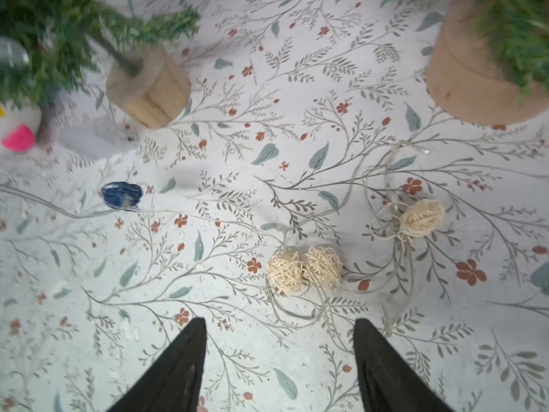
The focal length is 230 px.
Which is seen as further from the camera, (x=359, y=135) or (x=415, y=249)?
(x=359, y=135)

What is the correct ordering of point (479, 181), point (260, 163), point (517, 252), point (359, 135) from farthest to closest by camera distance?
point (260, 163) > point (359, 135) > point (479, 181) > point (517, 252)

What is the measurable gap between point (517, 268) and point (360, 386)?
0.558 ft

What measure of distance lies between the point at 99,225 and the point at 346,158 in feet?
1.060

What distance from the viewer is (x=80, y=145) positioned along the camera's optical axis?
310mm

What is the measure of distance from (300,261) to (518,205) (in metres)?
0.181

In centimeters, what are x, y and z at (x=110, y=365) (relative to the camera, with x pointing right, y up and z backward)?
(-17.2, -15.6, -24.9)

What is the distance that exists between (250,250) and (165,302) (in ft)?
0.353

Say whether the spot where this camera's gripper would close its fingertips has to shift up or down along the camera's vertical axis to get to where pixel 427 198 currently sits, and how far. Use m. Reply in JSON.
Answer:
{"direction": "up", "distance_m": 0.055}

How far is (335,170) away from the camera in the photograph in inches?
9.19

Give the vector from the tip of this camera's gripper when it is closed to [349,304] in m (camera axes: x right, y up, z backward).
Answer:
(0.061, -0.029, -0.101)

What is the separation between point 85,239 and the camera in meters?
0.311

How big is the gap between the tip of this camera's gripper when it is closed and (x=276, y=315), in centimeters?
12.4

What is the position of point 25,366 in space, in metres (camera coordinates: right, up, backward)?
(-0.293, -0.176, -0.282)

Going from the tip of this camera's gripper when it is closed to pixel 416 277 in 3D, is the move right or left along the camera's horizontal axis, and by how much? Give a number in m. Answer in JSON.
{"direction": "right", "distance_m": 0.114}

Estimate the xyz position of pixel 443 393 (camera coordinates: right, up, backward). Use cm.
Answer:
(12.1, -12.5, -16.4)

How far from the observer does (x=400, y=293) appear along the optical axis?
18.7 cm

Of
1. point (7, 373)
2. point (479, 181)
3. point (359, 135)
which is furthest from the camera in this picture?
point (7, 373)

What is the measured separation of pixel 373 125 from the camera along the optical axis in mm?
234

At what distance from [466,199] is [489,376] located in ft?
0.397

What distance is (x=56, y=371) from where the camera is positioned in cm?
26.7

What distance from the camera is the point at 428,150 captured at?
8.31 inches

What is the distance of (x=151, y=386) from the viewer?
0.063 metres

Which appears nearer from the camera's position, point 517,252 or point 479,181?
point 517,252

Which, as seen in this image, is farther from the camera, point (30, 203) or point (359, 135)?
point (30, 203)

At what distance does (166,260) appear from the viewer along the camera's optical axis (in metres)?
0.265

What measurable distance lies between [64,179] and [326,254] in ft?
1.342
